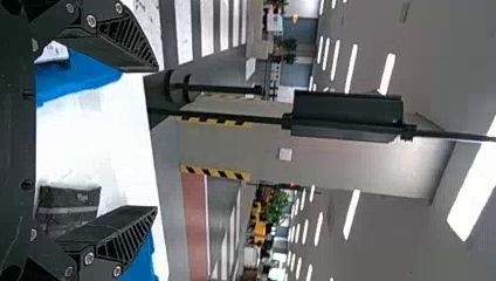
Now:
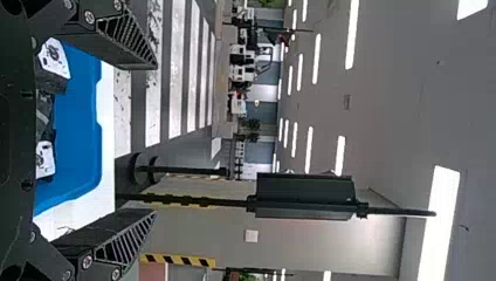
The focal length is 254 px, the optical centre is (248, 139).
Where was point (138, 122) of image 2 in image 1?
[169, 37]
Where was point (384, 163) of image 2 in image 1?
[440, 84]
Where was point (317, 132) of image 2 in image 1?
[363, 51]
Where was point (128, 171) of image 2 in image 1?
[163, 88]
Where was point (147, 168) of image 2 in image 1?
[182, 85]
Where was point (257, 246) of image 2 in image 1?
[291, 164]
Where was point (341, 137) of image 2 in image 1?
[390, 55]
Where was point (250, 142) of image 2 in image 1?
[287, 63]
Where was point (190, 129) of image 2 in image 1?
[223, 47]
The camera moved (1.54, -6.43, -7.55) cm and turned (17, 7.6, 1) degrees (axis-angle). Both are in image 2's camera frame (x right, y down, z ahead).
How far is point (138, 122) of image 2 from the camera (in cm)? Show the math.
In image 1: (169, 37)
Lens distortion: small
With the camera's turn undone = (169, 37) rotated by (-17, -7.6, -1) degrees = (136, 116)
Shift in y = 116 - 122 = -6 px, too small to triangulate
Depth: about 246.3 cm
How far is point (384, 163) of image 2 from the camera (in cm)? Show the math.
In image 1: (440, 84)
Lens distortion: small
With the camera's turn undone = (440, 84) rotated by (-17, -7.6, -1) degrees = (388, 159)
Shift in x = 388 - 384 = 4 px, too small to triangulate
Depth: about 302.7 cm
